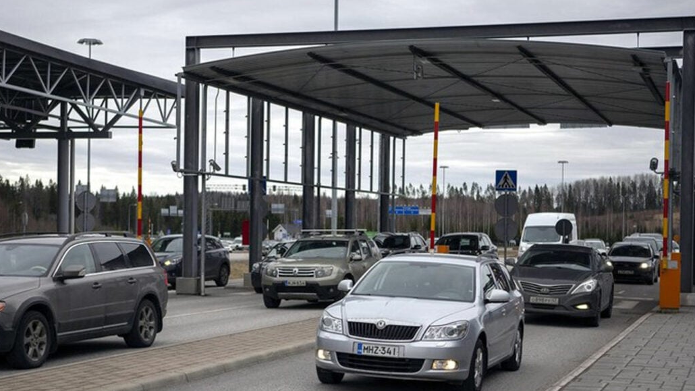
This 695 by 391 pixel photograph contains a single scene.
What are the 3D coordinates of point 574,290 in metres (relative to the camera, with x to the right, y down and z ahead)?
(4.19, 1.75, 20.24)

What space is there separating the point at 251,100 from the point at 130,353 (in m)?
20.3

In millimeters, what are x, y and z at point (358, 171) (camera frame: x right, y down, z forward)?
(433, -946, 42599)

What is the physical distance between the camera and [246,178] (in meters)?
31.9

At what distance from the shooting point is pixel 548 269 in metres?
21.2

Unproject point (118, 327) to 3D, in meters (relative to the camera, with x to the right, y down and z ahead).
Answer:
(-2.97, 1.71, 14.15)

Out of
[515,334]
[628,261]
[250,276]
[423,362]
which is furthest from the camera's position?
[628,261]

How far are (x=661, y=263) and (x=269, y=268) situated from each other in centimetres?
861

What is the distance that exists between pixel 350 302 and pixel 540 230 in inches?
1283

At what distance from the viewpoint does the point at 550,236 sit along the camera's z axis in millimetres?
42796

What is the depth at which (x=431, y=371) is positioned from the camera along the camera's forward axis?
10541mm

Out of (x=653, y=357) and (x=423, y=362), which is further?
(x=653, y=357)

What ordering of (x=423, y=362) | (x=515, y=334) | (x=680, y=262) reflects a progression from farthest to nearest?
(x=680, y=262)
(x=515, y=334)
(x=423, y=362)

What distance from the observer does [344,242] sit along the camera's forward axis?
24798 millimetres

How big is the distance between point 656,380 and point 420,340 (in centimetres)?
299

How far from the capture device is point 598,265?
2159 cm

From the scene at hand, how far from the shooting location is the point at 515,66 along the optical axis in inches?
1058

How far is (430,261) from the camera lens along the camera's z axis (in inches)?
491

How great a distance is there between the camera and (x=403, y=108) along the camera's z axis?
36360mm

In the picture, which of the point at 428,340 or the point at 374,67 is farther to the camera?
the point at 374,67

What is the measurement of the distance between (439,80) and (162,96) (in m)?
16.3

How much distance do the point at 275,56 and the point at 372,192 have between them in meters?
19.0

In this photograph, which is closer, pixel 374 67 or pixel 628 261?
pixel 374 67
